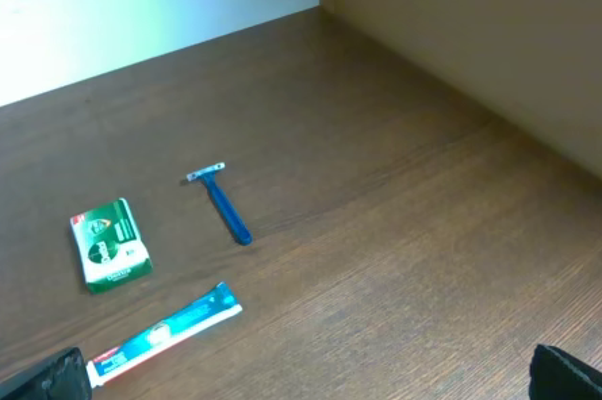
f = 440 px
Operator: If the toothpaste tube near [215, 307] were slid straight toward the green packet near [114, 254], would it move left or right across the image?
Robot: Left
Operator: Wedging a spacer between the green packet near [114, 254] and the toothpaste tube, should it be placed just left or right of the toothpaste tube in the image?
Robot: Left
